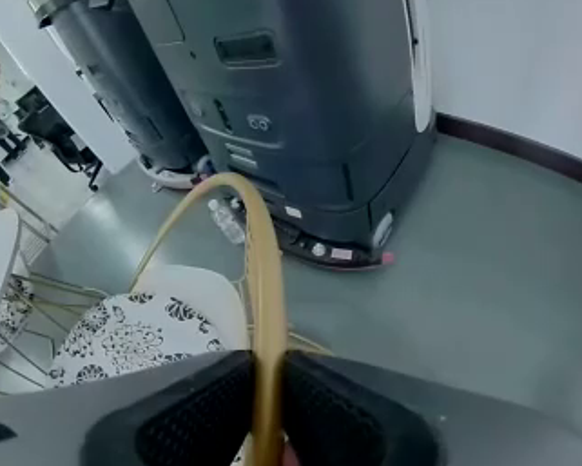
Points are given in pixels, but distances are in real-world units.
How distant is the point at <160, 396> from the point at <283, 370>?
53 mm.
Along the viewing direction, how far away is the point at <196, 278>?
436 mm.
What's the z-distance of the point at <160, 396> from the camera?
66 mm.
Judge whether the point at <229, 341> lies more than 200 mm away from the camera. Return a boolean.
True
For this image, determine the depth of the point at <145, 296>.
431 mm.
Along the viewing direction, how far away is the point at <240, 325>?
390 mm.
